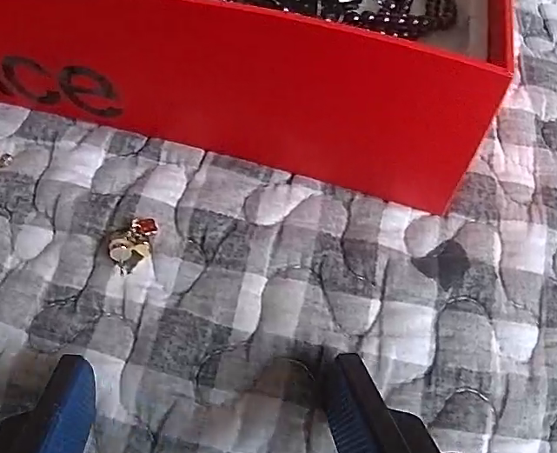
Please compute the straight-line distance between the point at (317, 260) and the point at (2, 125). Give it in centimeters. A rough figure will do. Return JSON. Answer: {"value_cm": 12}
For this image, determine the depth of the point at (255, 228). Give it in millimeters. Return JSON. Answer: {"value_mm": 149}
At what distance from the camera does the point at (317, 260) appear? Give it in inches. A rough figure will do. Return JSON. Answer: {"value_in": 6}
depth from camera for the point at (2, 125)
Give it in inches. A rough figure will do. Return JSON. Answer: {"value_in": 6}
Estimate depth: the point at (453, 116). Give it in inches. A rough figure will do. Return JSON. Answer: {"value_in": 5}
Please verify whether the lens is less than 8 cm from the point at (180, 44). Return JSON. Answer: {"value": false}
